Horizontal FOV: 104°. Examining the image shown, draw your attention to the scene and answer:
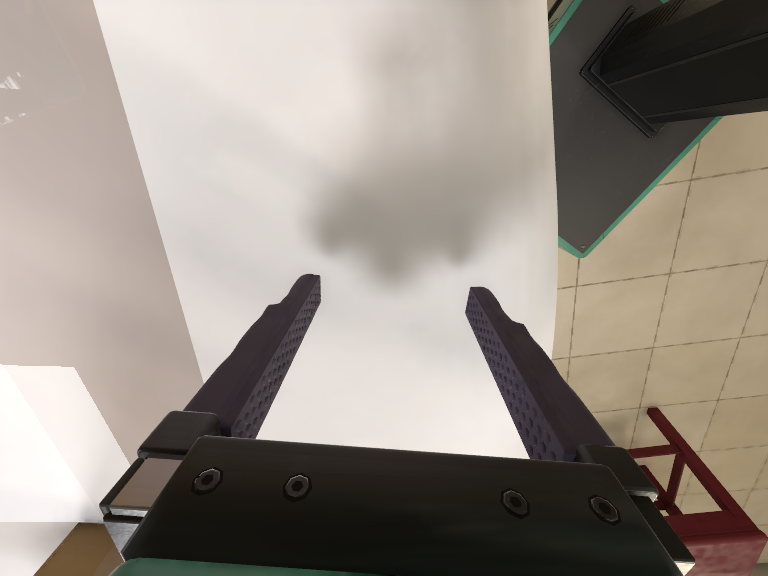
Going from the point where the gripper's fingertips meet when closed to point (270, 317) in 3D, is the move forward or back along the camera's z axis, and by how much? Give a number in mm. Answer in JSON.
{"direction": "back", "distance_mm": 48}

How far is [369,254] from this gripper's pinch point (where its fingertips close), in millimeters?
66

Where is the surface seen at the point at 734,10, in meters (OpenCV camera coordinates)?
(0.404, -0.320, 0.349)

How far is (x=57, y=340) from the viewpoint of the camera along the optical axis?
0.263m

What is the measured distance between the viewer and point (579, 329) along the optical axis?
1.104 meters

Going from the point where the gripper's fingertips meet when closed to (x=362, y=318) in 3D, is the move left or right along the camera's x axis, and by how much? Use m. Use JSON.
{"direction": "left", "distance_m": 0.023}

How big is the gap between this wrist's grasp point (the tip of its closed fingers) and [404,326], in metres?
0.087

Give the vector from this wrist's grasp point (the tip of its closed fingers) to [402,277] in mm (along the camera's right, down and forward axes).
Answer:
(9, -11, 64)

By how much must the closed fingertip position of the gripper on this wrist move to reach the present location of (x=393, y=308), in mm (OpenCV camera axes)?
(2, 13, 75)

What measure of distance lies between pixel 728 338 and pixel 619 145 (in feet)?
3.314

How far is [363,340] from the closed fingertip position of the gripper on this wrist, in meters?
0.099

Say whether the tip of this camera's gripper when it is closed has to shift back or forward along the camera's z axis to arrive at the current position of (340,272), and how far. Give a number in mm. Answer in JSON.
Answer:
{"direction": "forward", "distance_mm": 63}

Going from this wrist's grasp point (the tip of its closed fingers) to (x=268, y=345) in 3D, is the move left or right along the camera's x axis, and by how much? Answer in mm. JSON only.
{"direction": "left", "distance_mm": 45}

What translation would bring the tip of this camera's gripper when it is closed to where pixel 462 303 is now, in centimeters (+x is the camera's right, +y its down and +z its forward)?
(5.6, 0.9, 7.1)

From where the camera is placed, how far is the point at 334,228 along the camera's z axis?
21.8 centimetres

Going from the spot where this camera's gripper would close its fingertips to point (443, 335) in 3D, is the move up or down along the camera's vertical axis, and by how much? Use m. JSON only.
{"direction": "down", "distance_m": 0.036}

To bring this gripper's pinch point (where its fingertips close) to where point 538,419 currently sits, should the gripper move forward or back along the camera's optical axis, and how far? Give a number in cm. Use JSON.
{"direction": "back", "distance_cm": 8.1}

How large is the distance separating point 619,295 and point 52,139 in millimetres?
1339

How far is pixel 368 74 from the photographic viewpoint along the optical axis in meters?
0.180

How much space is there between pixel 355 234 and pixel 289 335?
0.394 feet
